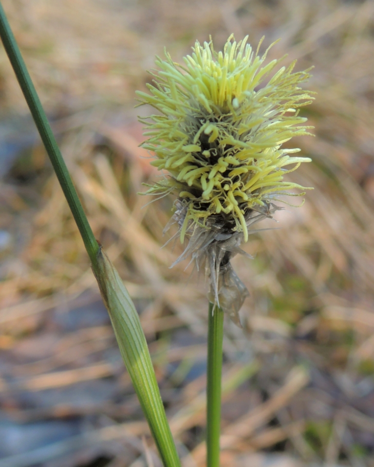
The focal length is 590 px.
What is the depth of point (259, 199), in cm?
6.5
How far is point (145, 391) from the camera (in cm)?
6.4
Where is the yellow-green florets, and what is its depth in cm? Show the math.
Position in the image: (223, 132)
Endpoints: (209, 227), (231, 36)
Apparent size = √((231 − 209)² + (227 − 36)²) = 192 px
Actual size ≈ 2.1 cm
Distance from the camera = focal length × actual size / apparent size = 590 × 2.1 / 192 = 6.5 cm
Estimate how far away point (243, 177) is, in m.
0.064
